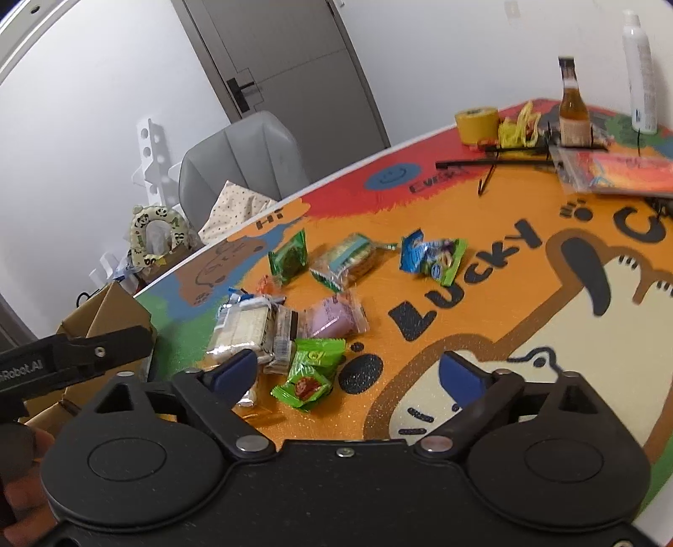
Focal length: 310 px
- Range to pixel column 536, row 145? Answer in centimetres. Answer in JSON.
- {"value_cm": 37.2}
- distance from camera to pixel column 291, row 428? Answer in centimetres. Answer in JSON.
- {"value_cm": 21.4}
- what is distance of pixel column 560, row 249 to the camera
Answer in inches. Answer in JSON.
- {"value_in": 9.4}
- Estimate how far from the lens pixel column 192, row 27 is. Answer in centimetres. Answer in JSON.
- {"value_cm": 124.1}
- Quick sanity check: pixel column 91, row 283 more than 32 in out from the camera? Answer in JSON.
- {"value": true}
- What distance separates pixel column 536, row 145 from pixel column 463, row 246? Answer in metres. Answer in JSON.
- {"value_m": 0.259}
